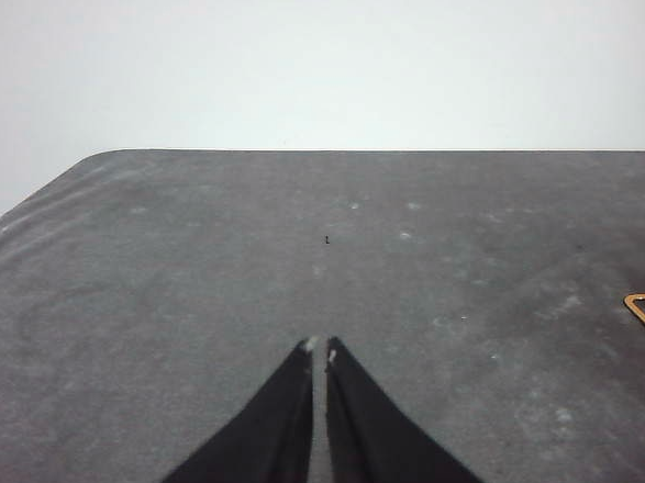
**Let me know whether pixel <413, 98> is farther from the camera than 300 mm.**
yes

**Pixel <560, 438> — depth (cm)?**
27.9 cm

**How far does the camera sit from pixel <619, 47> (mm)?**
650 mm

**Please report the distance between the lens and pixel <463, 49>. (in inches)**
26.0 in

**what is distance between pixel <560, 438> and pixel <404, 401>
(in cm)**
8.6 cm

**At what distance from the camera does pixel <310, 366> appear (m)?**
0.111 m

